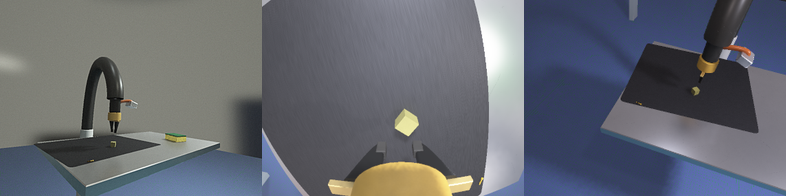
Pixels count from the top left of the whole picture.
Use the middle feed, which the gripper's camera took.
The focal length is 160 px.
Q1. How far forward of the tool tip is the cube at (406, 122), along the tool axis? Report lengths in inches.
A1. 1.6 inches

